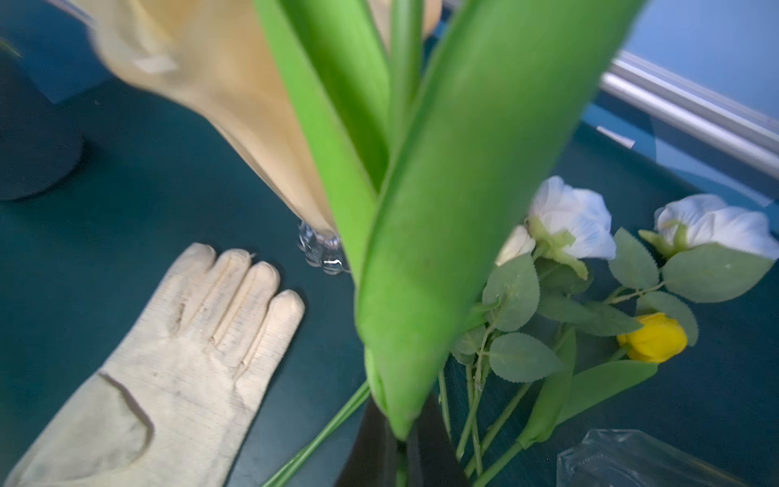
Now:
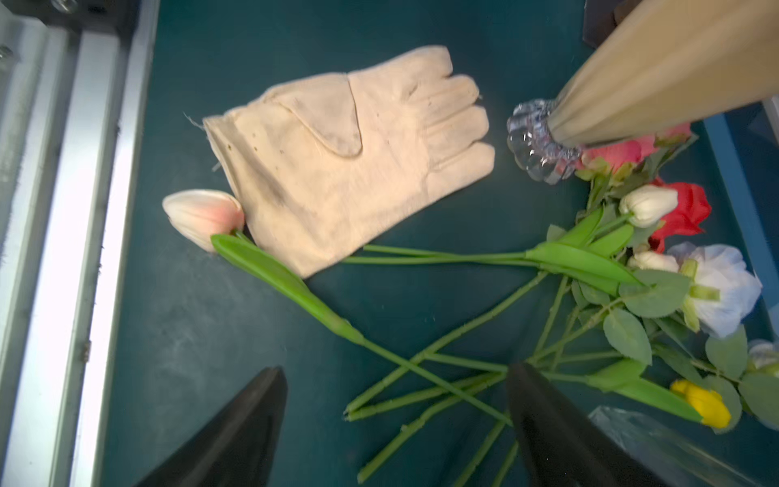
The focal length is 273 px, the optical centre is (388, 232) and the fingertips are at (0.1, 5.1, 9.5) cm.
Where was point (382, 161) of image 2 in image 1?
[180, 419]
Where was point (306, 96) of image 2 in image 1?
[48, 451]
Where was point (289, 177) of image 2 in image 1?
out of view
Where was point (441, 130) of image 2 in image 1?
[228, 325]
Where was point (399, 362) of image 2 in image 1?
out of view
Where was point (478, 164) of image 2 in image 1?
[284, 320]
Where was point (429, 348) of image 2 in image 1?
out of view
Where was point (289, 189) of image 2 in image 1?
out of view
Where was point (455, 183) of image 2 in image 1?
[269, 365]
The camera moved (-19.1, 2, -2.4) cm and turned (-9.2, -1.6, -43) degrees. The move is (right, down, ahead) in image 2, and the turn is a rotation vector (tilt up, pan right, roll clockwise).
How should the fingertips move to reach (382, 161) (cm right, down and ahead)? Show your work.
Same point in image 1: (180, 419)
Lens distortion: small
Corrected for the turn = (180, 419) rotated by (9.2, 1.6, 43) degrees = (148, 191)
Parallax in x = 148 - 382 = -234 px
Pixels from centre = 148 - 388 = -240 px
Depth = (focal length * move right - pixels from centre * move ahead) / parallax = (273 * (-19.1) - (-240) * (-2.4)) / (-234) = (-5214.3 - 576) / (-234) = -5790.3 / (-234) = 24.7 cm
Right of the camera ≈ -0.6 cm
Down from the camera ≈ -6.0 cm
Offset = (right, down, depth) - fingertips = (-0.6, -6.0, 24.7) - (0.1, 5.1, 9.5) = (-0.7, -11.1, 15.2) cm
If I closed now, would that point be between the fingertips? no
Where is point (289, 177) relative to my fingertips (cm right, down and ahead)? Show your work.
Same point in image 1: out of view, so can't triangulate
Depth by eye ≈ 22.3 cm
Right of the camera ≈ -8.2 cm
Down from the camera ≈ -4.1 cm
Offset = (right, down, depth) - fingertips = (-8.2, -4.1, 22.3) - (0.1, 5.1, 9.5) = (-8.3, -9.2, 12.8) cm
If I closed now, would that point be between the fingertips? no
